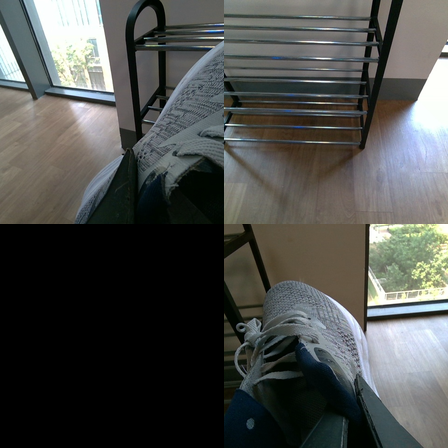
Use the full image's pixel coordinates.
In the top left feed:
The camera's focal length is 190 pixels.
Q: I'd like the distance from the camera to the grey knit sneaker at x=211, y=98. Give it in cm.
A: 9.2cm
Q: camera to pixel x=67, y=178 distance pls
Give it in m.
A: 0.958m
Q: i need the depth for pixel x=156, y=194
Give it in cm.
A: 6.3cm
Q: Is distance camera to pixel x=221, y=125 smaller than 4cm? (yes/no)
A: no
